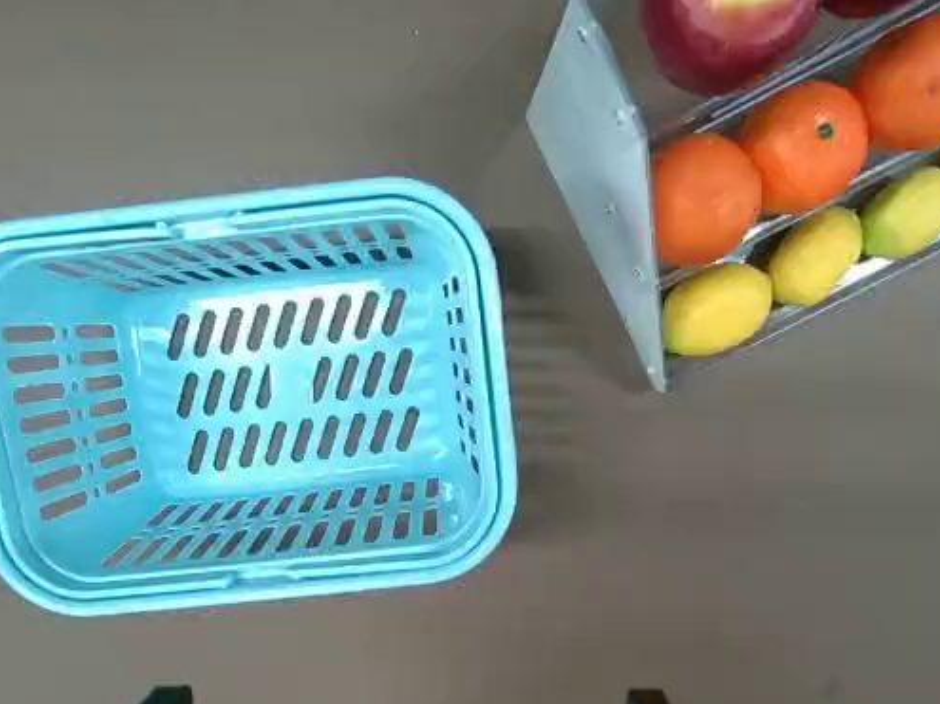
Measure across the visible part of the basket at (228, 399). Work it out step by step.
Actual size: about 23.1 cm
Edge pixels: (204, 200), (247, 600)
Apparent size = sqrt((247 - 204)^2 + (600 - 200)^2) = 402 px
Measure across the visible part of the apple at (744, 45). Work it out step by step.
Actual size: about 6.3 cm
Edge pixels: (650, 45), (796, 45)
Apparent size = 796 - 650 = 146 px
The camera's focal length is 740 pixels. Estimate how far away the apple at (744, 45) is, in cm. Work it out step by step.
Depth = focal length * actual size / apparent size = 740 * 6.3 / 146 = 31.9 cm
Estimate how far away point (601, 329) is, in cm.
58.7
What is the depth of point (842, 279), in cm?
57.7
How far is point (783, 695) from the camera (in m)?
0.638
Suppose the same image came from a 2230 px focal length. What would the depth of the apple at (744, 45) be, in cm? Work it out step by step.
Depth = focal length * actual size / apparent size = 2230 * 6.3 / 146 = 96.2 cm
